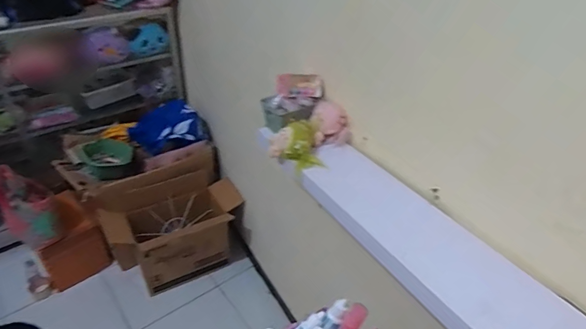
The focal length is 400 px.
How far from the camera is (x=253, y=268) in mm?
1888

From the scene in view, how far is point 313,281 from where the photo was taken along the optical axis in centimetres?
186.3

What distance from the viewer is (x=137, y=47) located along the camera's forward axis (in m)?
1.74

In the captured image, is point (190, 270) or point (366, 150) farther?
point (190, 270)

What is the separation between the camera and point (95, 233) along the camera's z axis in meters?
1.68

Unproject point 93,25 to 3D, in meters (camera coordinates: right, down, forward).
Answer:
(-0.780, -0.547, 1.579)

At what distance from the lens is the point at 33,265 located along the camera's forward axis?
1.76m

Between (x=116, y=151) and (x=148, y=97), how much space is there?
1.079 ft

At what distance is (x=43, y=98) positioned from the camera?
5.320 feet

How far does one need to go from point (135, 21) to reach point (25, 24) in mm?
408

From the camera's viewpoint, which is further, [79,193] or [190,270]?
[190,270]

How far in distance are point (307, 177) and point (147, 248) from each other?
3.072 feet

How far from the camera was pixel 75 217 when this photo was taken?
160.8cm

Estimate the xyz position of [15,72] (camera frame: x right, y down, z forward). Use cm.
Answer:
(-102.6, -34.0, 149.0)

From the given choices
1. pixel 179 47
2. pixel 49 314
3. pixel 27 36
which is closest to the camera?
pixel 27 36

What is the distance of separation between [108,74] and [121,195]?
21.01 inches

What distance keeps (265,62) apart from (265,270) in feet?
3.28

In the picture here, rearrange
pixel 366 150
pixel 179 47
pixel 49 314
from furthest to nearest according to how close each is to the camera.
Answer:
pixel 179 47 → pixel 49 314 → pixel 366 150

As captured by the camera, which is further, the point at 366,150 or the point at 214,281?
the point at 214,281

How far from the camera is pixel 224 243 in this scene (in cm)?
176.1

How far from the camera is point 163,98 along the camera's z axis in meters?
1.94

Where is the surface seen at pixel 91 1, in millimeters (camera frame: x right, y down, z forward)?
(-803, -650, 1604)

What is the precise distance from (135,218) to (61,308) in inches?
17.49
